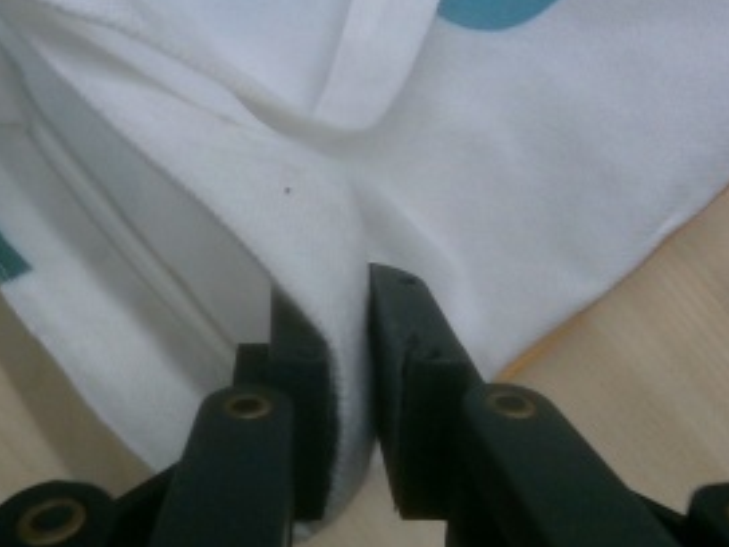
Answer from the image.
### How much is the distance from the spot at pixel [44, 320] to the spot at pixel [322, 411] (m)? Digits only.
0.074

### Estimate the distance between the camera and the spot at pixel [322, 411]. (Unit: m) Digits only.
0.078

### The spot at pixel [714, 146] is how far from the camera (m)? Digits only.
0.161

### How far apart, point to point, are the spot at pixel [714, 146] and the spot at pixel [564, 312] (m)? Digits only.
0.057

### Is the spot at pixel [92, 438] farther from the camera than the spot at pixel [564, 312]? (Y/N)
N

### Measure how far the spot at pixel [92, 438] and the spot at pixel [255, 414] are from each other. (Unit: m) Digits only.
0.071

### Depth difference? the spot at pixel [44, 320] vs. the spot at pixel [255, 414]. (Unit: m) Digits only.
0.048

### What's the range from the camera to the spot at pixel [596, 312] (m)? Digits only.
0.172

